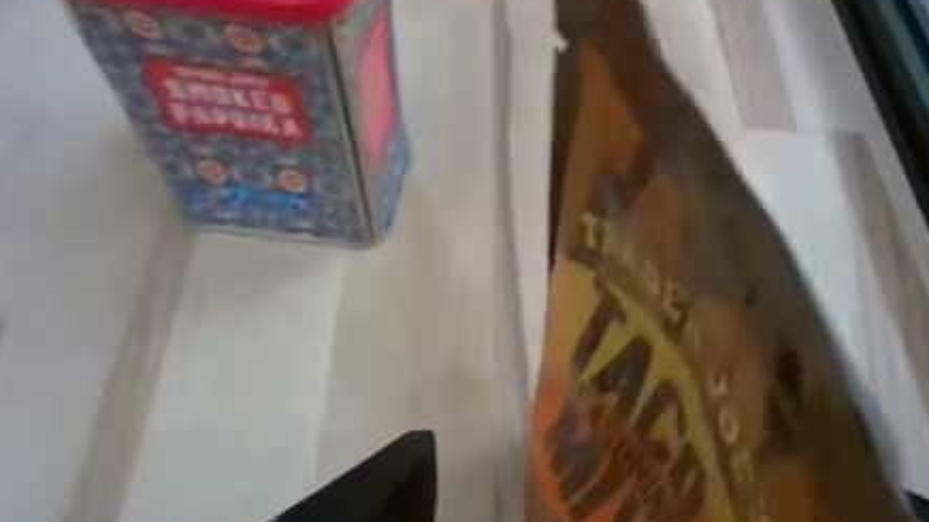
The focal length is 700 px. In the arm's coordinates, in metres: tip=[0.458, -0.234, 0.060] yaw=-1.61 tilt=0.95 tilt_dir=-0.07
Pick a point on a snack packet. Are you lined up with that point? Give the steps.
Snack packet: pixel (714, 376)
Where the gripper would land, going straight down: (605, 468)
Offset right in the image ≈ 0.007 m
Offset up in the image ≈ -0.006 m (measured parallel to the ground, though from here the point appears above the landing spot)
Image right, in the arm's axes = (cos(yaw), sin(yaw)) = (cos(-1.61), sin(-1.61)) = (-0.039, -0.999)
Image up, in the arm's axes = (-sin(yaw), cos(yaw)) = (0.999, -0.039)
Move = offset right * image right + offset up * image up = 0.007 * (-0.039, -0.999) + (-0.006) * (0.999, -0.039) = (-0.006, -0.007) m
New position = tip + move = (0.458, -0.234) + (-0.006, -0.007) = (0.452, -0.241) m
Length of the move = sqrt((-0.006)^2 + (-0.007)^2) = 0.009 m
Lined up (within 0.02 m)? 0.009 < 0.02, so yes
